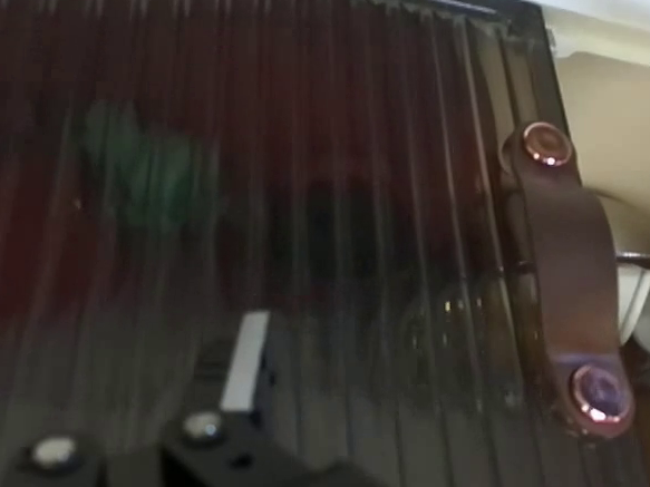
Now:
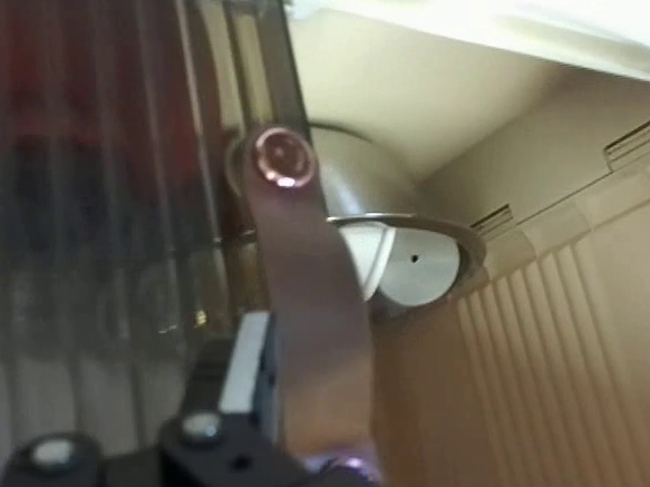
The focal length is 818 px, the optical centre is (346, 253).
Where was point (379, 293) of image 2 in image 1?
[634, 342]
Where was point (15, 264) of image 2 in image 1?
[342, 203]
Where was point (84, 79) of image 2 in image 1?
[395, 89]
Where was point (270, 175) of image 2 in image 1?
[536, 156]
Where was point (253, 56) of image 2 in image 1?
[523, 80]
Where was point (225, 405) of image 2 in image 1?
on the gripper
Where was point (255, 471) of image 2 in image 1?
on the gripper
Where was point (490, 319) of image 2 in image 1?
out of view
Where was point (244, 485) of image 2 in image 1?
on the gripper
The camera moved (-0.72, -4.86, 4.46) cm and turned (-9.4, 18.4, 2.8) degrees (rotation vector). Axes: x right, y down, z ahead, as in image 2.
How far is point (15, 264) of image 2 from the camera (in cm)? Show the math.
Same point in image 1: (342, 203)
Lens distortion: small
With the camera's turn undone = (342, 203) rotated by (9.4, -18.4, -2.8) degrees = (59, 65)
Shift in y = 65 - 264 = -199 px
Pixels from centre = 65 - 253 = -188 px
Depth = (focal length * move down - pixels from centre * move ahead) / shift = (818 * (-4.86) - (-188) * 4.46) / (-199) = (-3975.48 - (-838.48)) / (-199) = -3137 / (-199) = 15.8 cm
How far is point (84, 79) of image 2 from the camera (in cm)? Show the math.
Same point in image 1: (395, 89)
Lens distortion: small
With the camera's turn undone = (395, 89) rotated by (9.4, -18.4, -2.8) degrees = (110, -62)
Shift in y = -62 - 79 = -141 px
Pixels from centre = -62 - 253 = -315 px
Depth = (focal length * move down - pixels from centre * move ahead) / shift = (818 * (-4.86) - (-315) * 4.46) / (-141) = (-3975.48 - (-1404.9)) / (-141) = -2570.58 / (-141) = 18.2 cm
